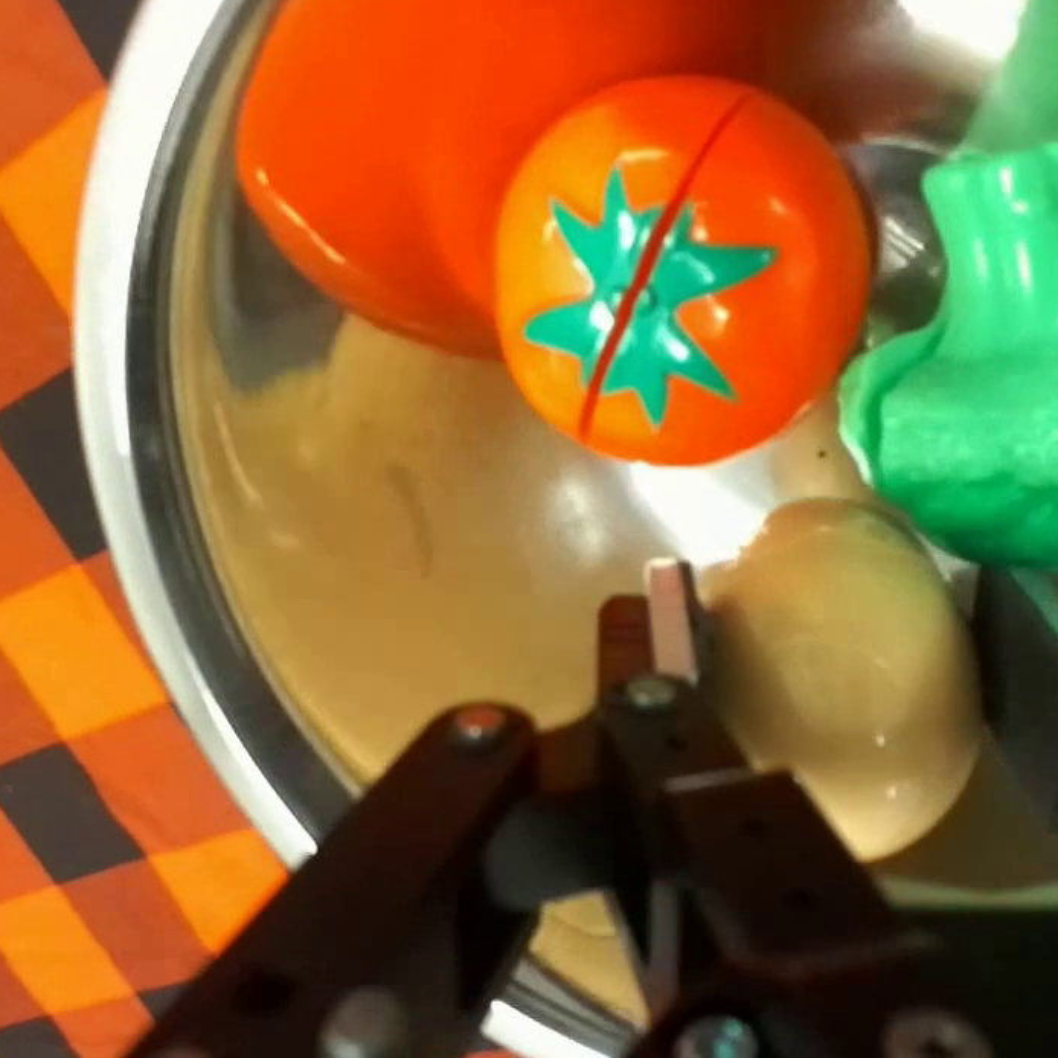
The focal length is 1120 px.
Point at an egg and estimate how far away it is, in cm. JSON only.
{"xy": [849, 679], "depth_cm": 14.4}
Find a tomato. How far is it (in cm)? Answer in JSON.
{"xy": [683, 272], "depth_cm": 15.5}
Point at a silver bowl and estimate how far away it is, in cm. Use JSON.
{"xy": [102, 311], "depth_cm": 14.6}
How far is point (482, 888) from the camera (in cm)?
11.0
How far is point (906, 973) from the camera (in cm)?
7.8
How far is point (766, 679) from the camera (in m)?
0.15
